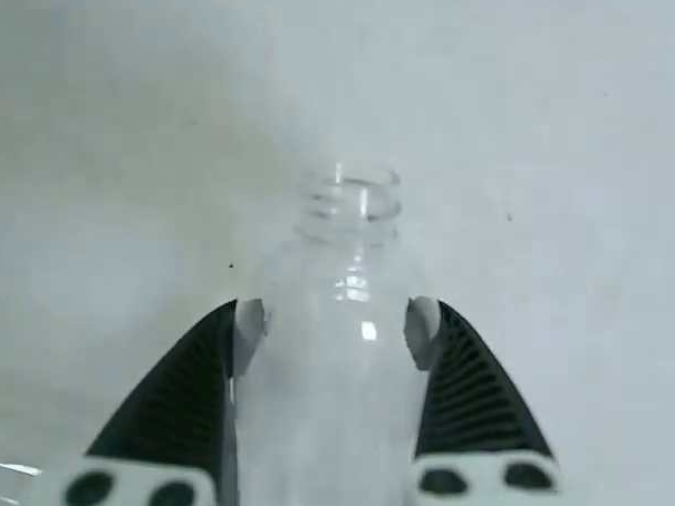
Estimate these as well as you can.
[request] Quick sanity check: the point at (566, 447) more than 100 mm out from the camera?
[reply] yes
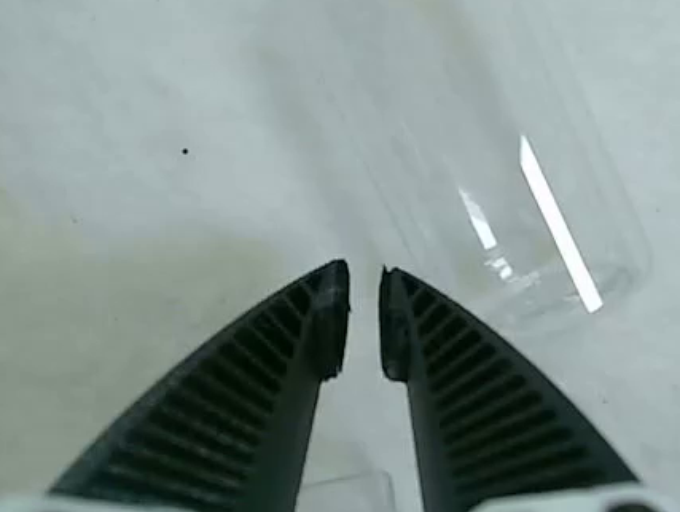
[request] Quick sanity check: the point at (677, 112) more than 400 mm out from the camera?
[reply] no
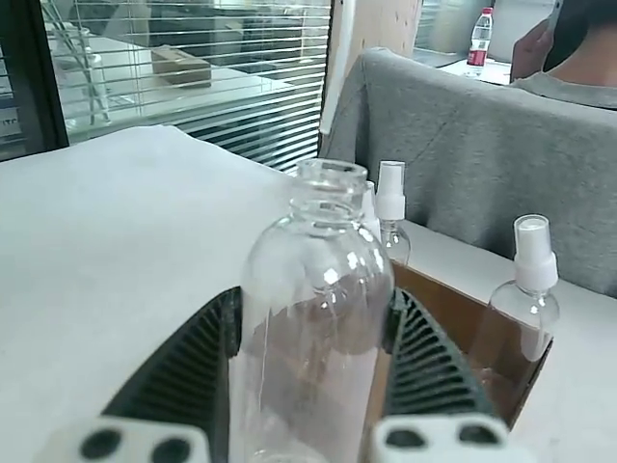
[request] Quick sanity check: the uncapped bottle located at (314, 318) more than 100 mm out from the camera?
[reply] yes
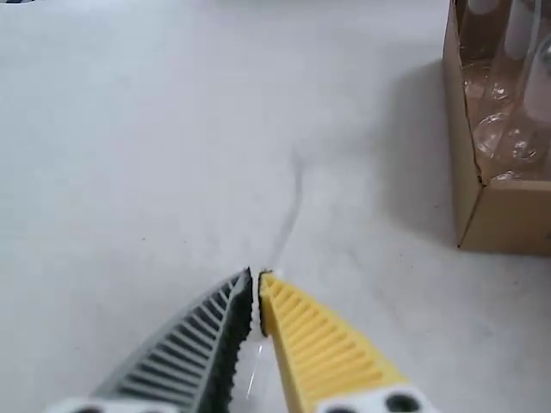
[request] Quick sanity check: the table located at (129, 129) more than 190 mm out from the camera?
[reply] yes
